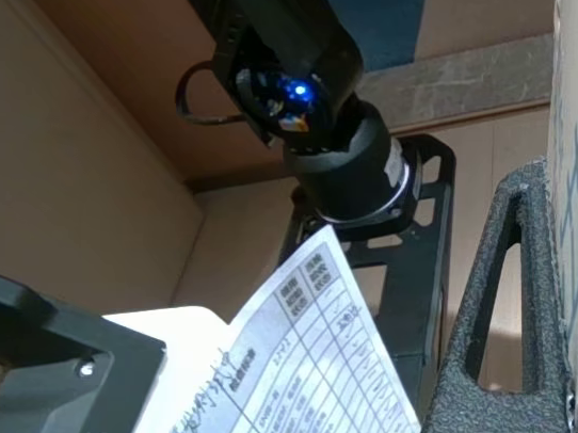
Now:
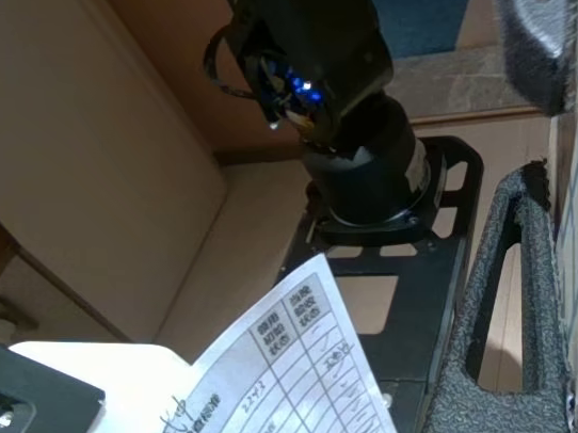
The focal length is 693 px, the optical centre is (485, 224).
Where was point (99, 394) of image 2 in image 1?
[161, 344]
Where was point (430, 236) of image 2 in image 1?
[413, 225]
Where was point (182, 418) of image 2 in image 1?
[227, 367]
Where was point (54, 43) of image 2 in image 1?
[23, 84]
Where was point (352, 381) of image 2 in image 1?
[362, 341]
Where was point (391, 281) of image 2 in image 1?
[381, 270]
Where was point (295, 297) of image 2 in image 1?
[310, 264]
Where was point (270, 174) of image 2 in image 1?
[244, 197]
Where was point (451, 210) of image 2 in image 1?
[430, 201]
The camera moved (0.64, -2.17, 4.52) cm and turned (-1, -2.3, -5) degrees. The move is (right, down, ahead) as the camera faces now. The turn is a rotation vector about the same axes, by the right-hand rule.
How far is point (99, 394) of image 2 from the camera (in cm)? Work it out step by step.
Same point in image 1: (161, 344)
Lens distortion: small
With the camera's turn undone = (161, 344) rotated by (1, 2.3, 5) degrees = (187, 303)
Shift in y = 303 - 394 = -91 px
Pixels from centre = 303 - 224 = 79 px
Depth = (focal length · move down - pixels from centre · move ahead) / shift = (693 · (-2.17) - 79 · 4.52) / (-91) = (-1503.81 - 357.08) / (-91) = -1860.89 / (-91) = 20.4 cm
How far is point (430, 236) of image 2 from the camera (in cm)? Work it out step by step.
Same point in image 1: (413, 225)
Lens distortion: small
With the camera's turn undone = (413, 225) rotated by (1, 2.3, 5) degrees = (442, 208)
Shift in y = 208 - 236 = -28 px
Pixels from centre = 208 - 224 = -16 px
Depth = (focal length · move down - pixels from centre · move ahead) / shift = (693 · (-2.17) - (-16) · 4.52) / (-28) = (-1503.81 - (-72.32)) / (-28) = -1431.49 / (-28) = 51.1 cm
